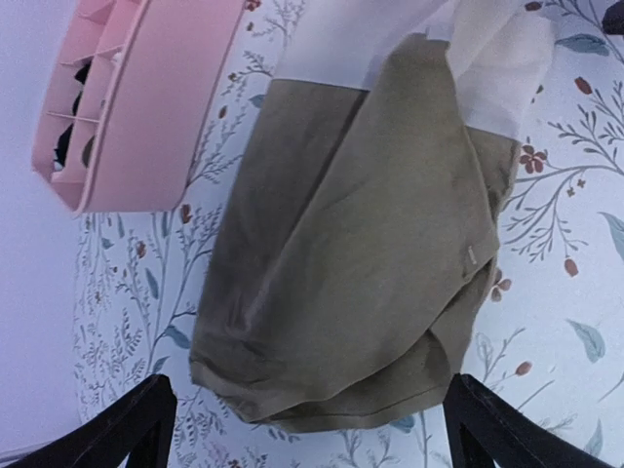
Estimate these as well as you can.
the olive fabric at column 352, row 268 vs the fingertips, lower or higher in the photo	higher
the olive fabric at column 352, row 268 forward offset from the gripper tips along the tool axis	7 cm
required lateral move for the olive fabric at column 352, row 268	right
